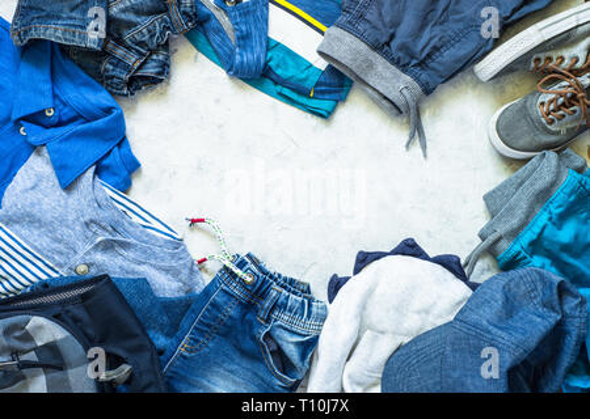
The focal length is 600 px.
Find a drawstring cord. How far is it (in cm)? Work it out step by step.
Position in the image: (414, 122)
Edge pixels: (405, 87), (425, 157)
Size in the image = √((425 - 405)² + (157 - 87)²) = 73 px
Actual size ≈ 10.5 cm
Depth = focal length × actual size / size in the image = 600 × 10.5 / 73 = 86.3 cm
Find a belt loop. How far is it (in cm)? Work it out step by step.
Position in the image: (269, 304)
Edge pixels: (261, 320), (275, 288)
Size in the image = √((275 - 261)² + (320 - 288)²) = 35 px
Actual size ≈ 4.5 cm
Depth = focal length × actual size / size in the image = 600 × 4.5 / 35 = 77.1 cm
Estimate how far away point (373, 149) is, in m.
0.879
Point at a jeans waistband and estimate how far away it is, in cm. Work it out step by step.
Position in the image: (274, 295)
Edge pixels: (223, 267), (323, 322)
Size in the image = √((323 - 223)² + (322 - 267)²) = 114 px
Actual size ≈ 15.0 cm
Depth = focal length × actual size / size in the image = 600 × 15.0 / 114 = 78.9 cm
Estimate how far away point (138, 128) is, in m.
0.875
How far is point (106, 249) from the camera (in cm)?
81.7
